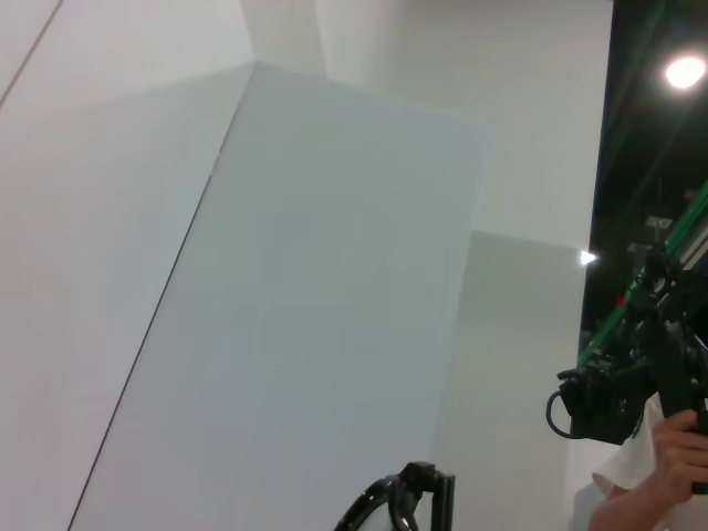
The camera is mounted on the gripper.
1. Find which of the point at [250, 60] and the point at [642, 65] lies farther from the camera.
point at [642, 65]
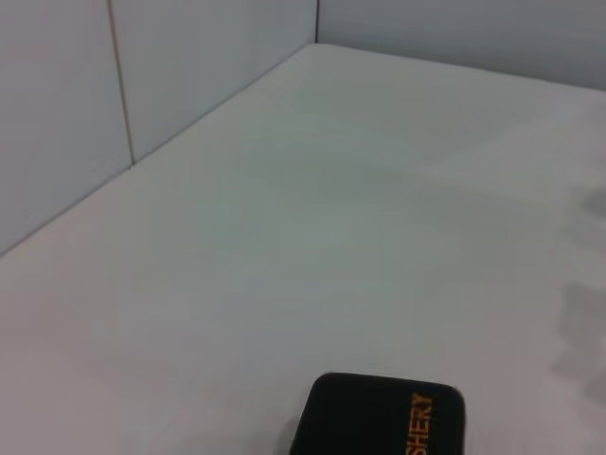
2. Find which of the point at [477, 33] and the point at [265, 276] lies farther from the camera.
point at [477, 33]
